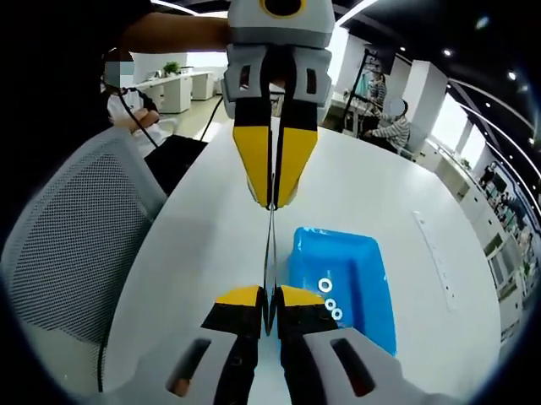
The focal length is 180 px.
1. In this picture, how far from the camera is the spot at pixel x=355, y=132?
Approx. 198 cm.
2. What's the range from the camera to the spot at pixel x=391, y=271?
Approx. 24 cm.
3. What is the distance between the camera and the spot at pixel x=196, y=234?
Approx. 24 cm.
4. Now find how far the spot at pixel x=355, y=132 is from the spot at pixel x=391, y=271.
Approx. 221 cm.
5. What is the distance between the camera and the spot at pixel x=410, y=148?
Approx. 168 cm.
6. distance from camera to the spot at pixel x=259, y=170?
Approx. 10 cm.
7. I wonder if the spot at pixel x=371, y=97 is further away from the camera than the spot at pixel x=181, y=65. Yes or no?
No.
